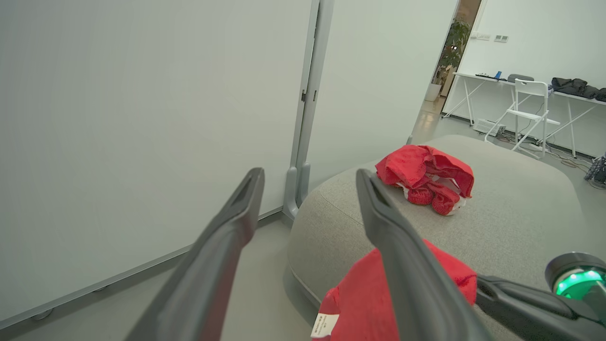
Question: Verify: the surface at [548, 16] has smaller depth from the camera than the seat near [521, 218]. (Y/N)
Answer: N

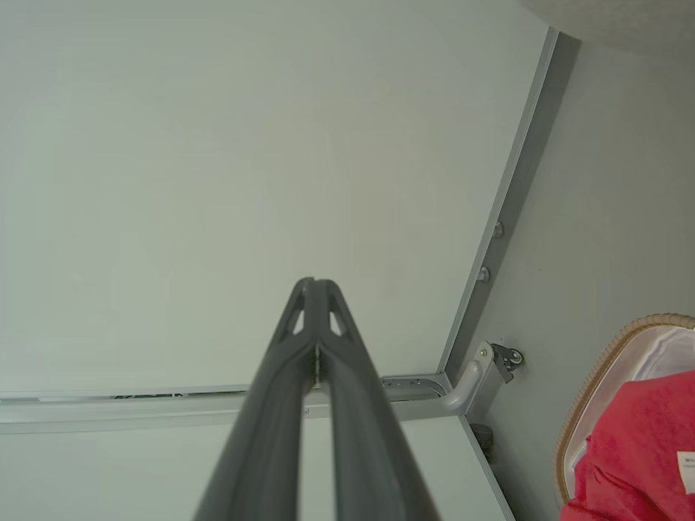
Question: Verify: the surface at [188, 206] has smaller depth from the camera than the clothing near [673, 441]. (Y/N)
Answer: N

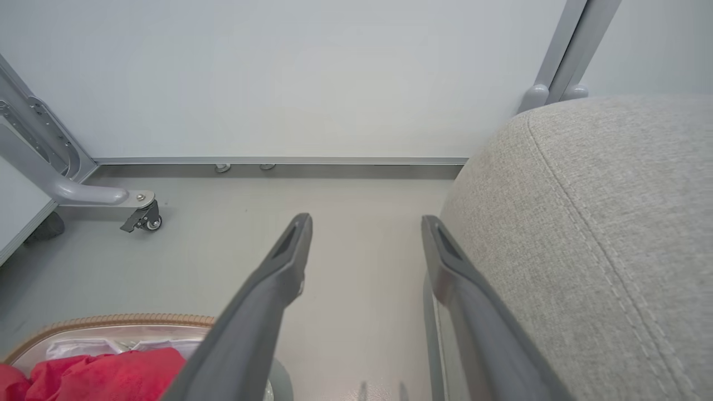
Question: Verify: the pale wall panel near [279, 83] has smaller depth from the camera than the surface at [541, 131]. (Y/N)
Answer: N

